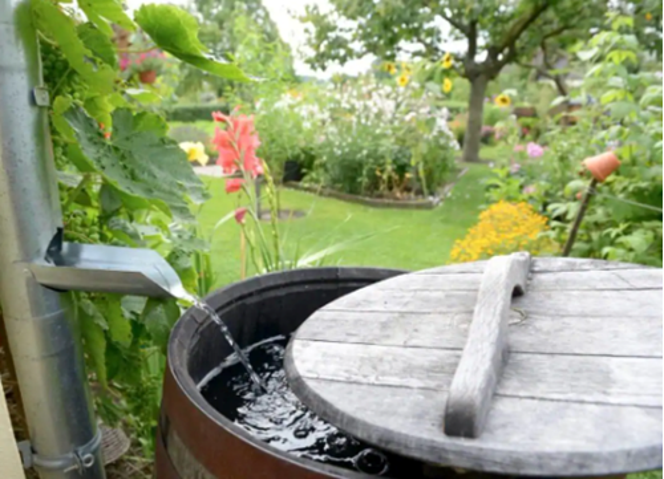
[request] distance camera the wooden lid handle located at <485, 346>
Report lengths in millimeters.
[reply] roughly 1068 millimeters
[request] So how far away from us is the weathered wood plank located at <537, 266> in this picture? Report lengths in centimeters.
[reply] roughly 138.0 centimeters
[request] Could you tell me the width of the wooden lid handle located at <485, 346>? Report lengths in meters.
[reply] roughly 0.055 meters
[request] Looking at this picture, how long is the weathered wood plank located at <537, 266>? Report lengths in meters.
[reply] roughly 0.396 meters
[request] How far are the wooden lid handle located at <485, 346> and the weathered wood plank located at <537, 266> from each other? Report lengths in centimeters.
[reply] roughly 35.9 centimeters
